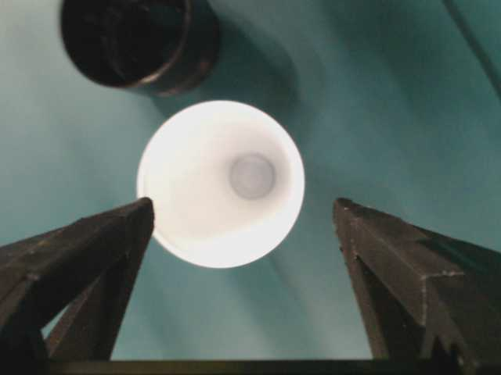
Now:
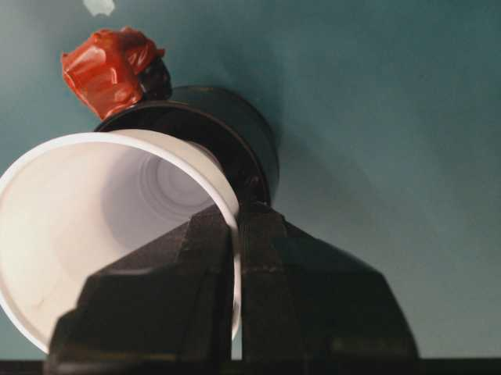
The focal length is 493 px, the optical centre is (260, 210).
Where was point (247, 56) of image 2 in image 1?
out of view
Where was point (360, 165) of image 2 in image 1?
[280, 37]
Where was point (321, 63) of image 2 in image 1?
out of view
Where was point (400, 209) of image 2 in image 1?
[314, 74]
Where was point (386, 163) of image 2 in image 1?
[300, 35]
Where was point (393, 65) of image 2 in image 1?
out of view
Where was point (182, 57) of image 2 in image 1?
out of view
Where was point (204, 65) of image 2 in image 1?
out of view
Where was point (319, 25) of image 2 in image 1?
out of view
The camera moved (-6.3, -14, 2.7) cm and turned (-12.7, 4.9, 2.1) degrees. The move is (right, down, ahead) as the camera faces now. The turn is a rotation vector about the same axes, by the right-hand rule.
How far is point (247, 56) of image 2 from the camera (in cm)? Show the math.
Match in image 1: out of view, so can't triangulate
Depth by eye ≈ 21.8 cm
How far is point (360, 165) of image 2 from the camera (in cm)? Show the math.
Match in image 1: (280, 37)
Lens distortion: small
Without the rotation = (280, 37) rotated by (12.7, -4.9, -2.1) degrees = (228, -99)
Parallax in y = -99 - 165 = -264 px
Pixels from centre = -99 - 210 = -309 px
Depth = (focal length · move down - pixels from centre · move ahead) / parallax = (493 · (-14) - (-309) · 2.7) / (-264) = (-6902 - (-834.3)) / (-264) = -6067.7 / (-264) = 23.0 cm
